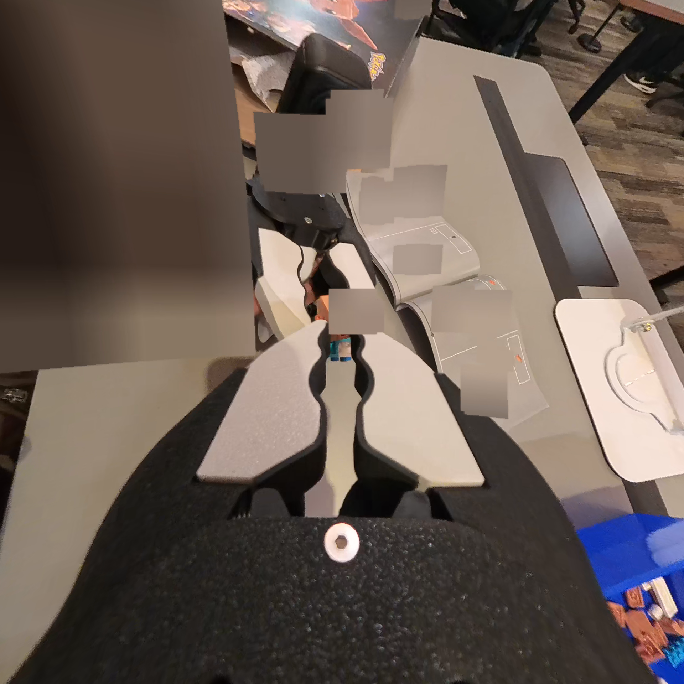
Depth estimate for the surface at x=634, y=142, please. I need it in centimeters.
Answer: 228.6
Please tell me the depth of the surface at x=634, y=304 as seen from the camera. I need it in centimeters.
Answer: 41.5
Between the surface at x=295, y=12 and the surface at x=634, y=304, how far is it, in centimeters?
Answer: 59.3
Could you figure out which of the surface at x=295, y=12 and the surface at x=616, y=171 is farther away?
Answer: surface at x=616, y=171
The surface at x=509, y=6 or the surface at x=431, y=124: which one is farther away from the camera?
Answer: surface at x=509, y=6
